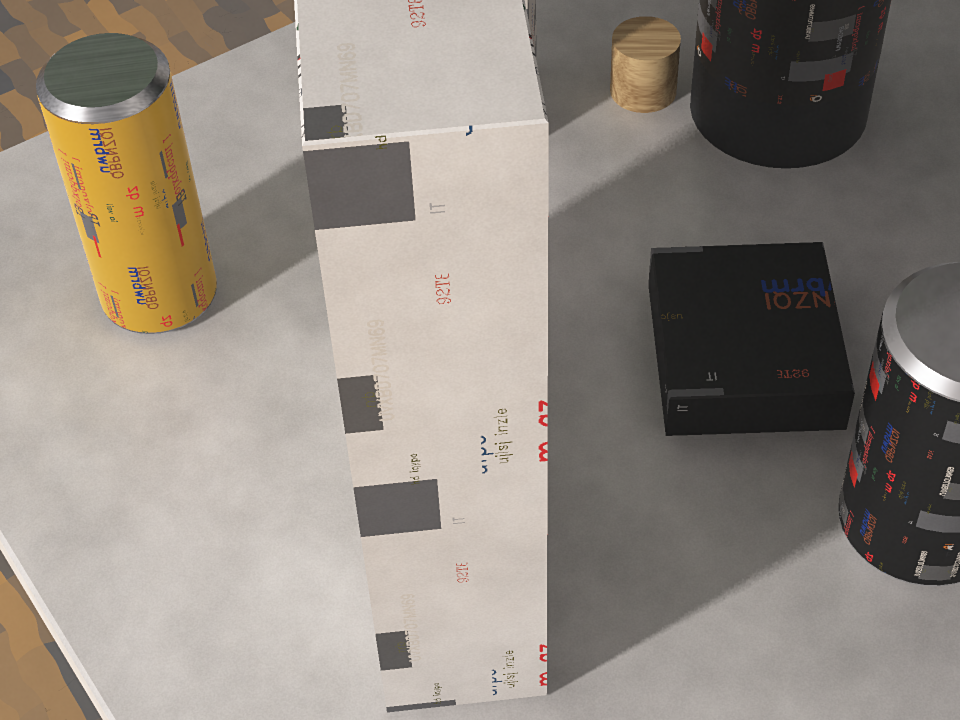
1. Work out whether the can seen at (x=129, y=180) or the box seen at (x=437, y=327) is the more distant one.
the can
2. I need to know: is the cylinder seen at (x=644, y=64) over 40 centimeters from the camera? True or false?
true
3. distance camera point (x=465, y=515)
I need it in centimeters.
53.4 centimeters
4. Tell me: point (x=715, y=157) or point (x=437, y=105), which is nearer the camera?
point (x=437, y=105)
5. Where along the depth axis is point (x=853, y=545), counting from the camera, in centimeters?
66.2 centimeters
6. What distance is point (x=197, y=164) from the camera at, in centimeters?
82.2 centimeters
